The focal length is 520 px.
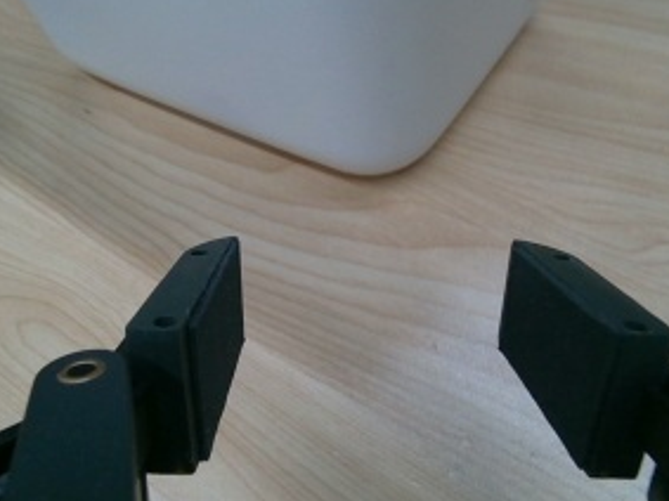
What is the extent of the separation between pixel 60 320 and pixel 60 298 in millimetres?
11

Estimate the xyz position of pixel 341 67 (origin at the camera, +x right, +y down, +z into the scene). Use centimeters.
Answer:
(0.2, -6.1, 17.1)

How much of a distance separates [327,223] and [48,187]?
149 millimetres

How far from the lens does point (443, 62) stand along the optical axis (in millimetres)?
187

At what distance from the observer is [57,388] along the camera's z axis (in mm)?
63

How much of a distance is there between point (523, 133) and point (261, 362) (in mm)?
153

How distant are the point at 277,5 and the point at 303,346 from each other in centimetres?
11.5

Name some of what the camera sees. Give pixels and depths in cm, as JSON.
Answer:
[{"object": "bin", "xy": [303, 48], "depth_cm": 17.2}]

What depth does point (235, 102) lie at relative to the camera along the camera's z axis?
0.726 ft

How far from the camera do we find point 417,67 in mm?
176

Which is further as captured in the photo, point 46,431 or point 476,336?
point 476,336

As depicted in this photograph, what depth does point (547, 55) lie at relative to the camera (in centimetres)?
26.1

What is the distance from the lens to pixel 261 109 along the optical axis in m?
0.21

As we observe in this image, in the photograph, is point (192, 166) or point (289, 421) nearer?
point (289, 421)

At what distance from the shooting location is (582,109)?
0.772 ft

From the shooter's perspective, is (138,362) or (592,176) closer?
(138,362)

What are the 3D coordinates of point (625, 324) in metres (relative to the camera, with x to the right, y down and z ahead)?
(0.041, 0.011, 0.073)

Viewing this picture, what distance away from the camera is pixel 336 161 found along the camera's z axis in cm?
21.6
